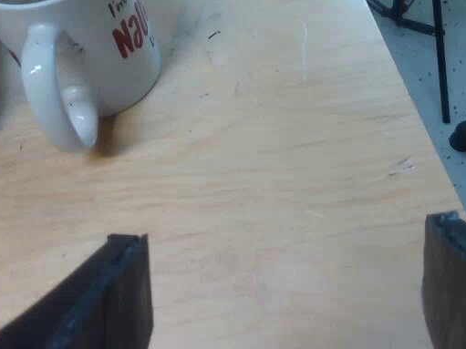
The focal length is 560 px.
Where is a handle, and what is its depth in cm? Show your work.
Location: (67, 116)
Edge pixels: (28, 31), (85, 151)
Apparent size = sqrt((85 - 28)**2 + (151 - 31)**2) = 133 px
True size ~ 6.8 cm
Depth = focal length * true size / apparent size = 560 * 6.8 / 133 = 28.6 cm
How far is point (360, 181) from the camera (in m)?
0.31
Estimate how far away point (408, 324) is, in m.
0.27
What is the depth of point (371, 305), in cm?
27.4
